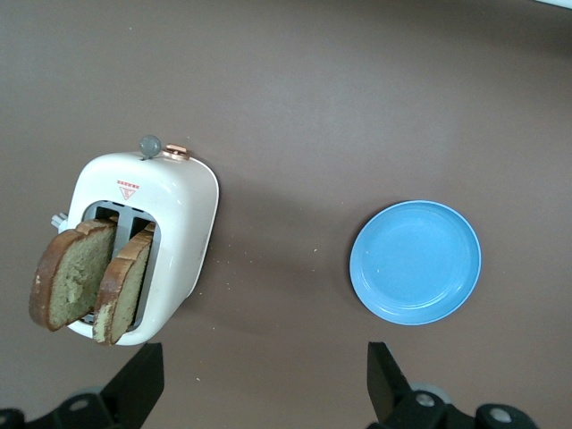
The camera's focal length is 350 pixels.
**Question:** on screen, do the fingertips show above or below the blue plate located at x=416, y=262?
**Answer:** below

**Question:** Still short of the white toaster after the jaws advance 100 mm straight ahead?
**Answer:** yes

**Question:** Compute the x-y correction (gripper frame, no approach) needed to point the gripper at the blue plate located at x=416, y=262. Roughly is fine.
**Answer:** right: 209 mm and down: 40 mm

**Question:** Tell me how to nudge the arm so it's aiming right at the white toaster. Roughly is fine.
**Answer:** left: 116 mm and up: 57 mm

